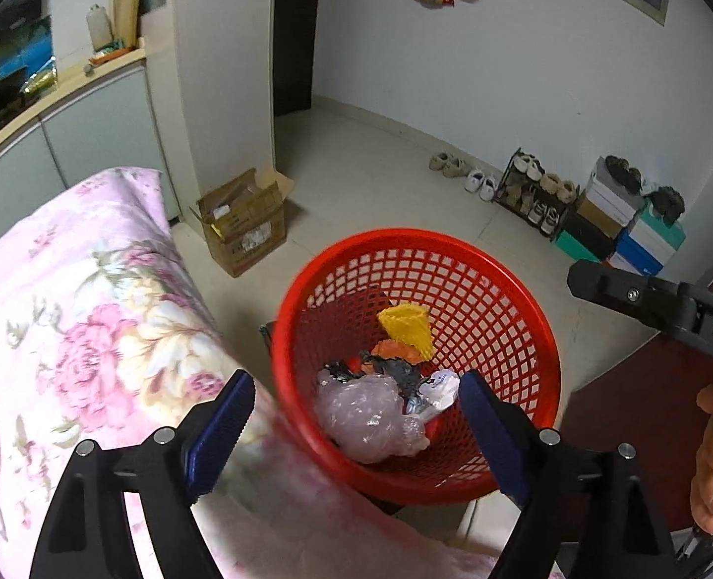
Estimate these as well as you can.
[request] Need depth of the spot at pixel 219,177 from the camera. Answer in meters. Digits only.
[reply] 0.886
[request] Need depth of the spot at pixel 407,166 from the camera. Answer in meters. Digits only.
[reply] 1.568
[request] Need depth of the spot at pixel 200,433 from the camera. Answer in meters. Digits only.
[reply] 0.069
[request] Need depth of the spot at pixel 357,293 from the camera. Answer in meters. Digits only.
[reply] 0.272
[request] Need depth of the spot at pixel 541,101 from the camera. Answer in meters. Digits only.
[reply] 1.131
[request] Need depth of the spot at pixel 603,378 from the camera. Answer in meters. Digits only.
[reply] 0.681
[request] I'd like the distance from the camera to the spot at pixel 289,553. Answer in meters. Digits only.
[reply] 0.092
